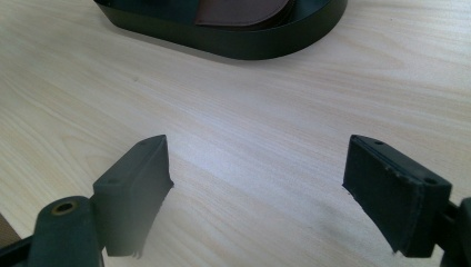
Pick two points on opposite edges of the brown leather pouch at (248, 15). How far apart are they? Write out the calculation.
True size ≈ 7.8 cm
Edges: (197, 15), (289, 15)
Size in pixels = 289 − 197 = 92 px
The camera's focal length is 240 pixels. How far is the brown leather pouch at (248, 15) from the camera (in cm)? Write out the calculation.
Depth = focal length × true size ÷ size in pixels = 240 × 7.8 ÷ 92 = 20.3 cm
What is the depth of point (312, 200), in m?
0.143
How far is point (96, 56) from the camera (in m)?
0.261
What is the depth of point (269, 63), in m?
0.199
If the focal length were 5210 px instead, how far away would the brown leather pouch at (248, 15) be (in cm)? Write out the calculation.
Depth = focal length × true size ÷ size in pixels = 5210 × 7.8 ÷ 92 = 441.7 cm
